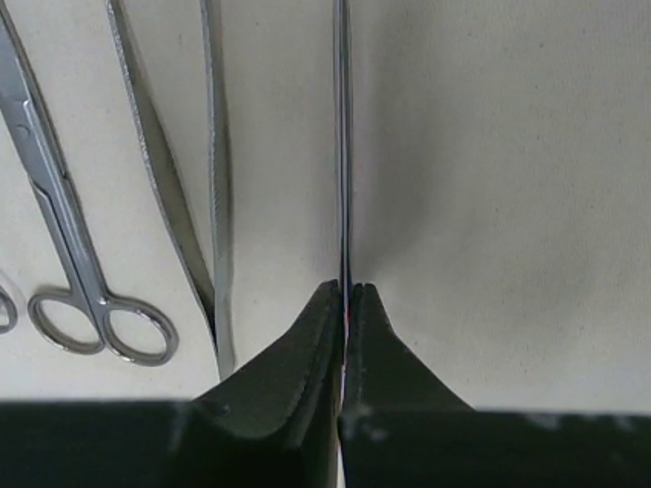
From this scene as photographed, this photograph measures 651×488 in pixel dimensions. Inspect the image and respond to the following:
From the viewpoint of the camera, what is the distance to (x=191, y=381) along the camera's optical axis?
0.702 feet

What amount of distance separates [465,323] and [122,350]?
0.12 meters

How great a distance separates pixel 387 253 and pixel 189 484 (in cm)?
12.2

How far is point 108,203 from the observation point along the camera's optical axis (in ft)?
0.55

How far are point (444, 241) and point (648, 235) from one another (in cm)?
4.7

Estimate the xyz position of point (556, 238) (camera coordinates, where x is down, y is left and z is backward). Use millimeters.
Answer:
(-1, -55, -139)

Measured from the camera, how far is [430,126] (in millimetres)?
127

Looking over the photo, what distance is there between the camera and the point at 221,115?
138 mm

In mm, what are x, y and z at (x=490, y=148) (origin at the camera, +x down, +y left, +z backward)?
(-21, -36, -127)

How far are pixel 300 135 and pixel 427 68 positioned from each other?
0.03m

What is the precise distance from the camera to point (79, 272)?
18.7 centimetres

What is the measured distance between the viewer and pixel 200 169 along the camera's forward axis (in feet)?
0.49

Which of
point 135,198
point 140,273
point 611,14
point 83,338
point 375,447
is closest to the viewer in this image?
point 375,447

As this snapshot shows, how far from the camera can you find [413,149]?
132 mm

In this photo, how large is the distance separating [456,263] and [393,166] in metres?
0.03

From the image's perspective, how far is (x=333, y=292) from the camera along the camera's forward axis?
0.14 m

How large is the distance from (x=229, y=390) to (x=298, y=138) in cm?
7.0

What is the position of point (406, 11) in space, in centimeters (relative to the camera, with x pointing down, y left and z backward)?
(-4.4, -1.5, -11.2)

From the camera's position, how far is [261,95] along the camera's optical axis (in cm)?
13.2

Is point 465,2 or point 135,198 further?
point 135,198

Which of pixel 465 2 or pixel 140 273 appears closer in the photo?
pixel 465 2

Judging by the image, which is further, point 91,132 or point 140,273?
point 140,273

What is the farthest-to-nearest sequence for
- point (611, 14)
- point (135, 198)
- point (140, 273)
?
point (140, 273), point (135, 198), point (611, 14)
